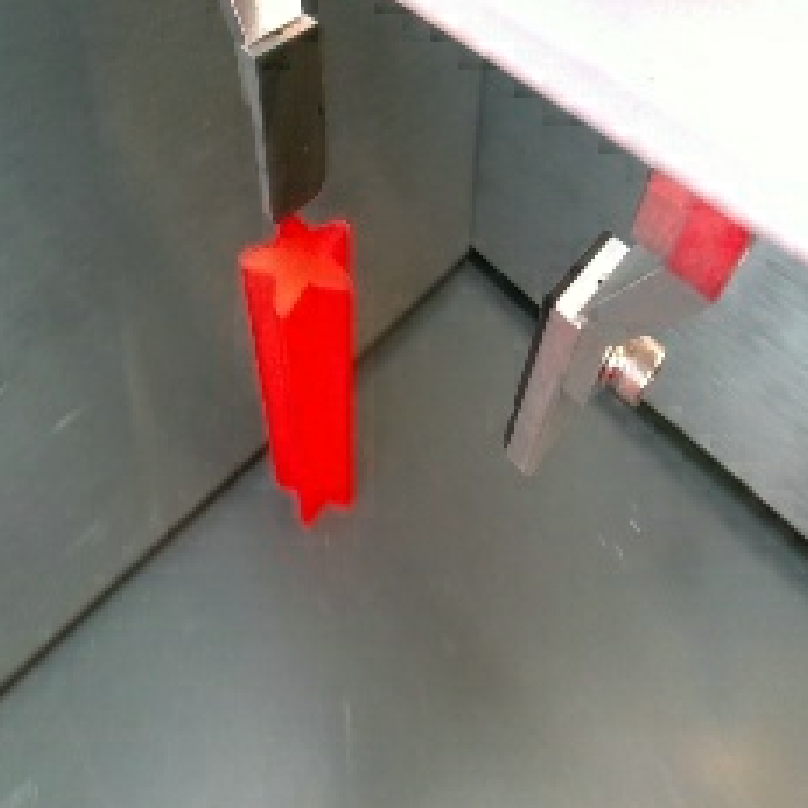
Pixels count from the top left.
Measured across, the slim red star-section peg near column 299, row 285 comes to 3.3 cm.
In camera coordinates, the slim red star-section peg near column 299, row 285 has a depth of 16.2 cm.
